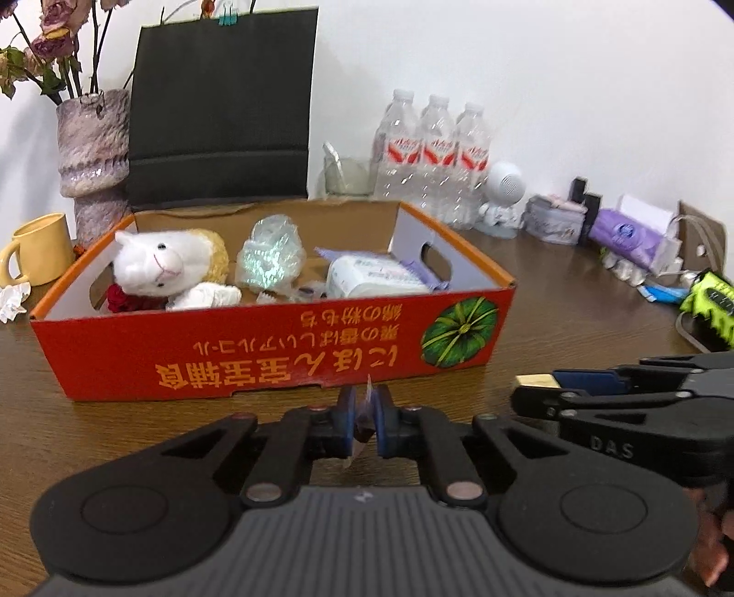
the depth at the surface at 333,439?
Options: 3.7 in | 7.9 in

3.7 in

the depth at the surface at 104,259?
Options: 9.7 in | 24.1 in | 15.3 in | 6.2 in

9.7 in

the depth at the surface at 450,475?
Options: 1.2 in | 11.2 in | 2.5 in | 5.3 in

2.5 in

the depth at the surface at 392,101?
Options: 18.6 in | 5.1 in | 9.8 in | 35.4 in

18.6 in

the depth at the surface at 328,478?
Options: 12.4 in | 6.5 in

6.5 in

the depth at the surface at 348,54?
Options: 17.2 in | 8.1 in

17.2 in

